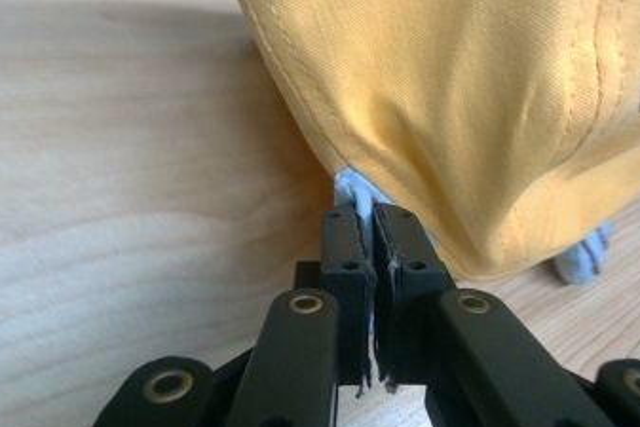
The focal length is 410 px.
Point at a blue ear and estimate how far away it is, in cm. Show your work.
Location: (580, 262)
Edge pixels: (560, 277), (607, 244)
Size in the image = √((607 − 560)² + (277 − 244)²) = 57 px
Actual size ≈ 2.4 cm
Depth = focal length × actual size / size in the image = 410 × 2.4 / 57 = 17.3 cm
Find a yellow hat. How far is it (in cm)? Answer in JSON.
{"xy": [498, 107], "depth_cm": 11.4}
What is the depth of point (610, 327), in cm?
18.5
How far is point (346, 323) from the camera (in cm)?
8.2
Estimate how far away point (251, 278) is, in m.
0.14
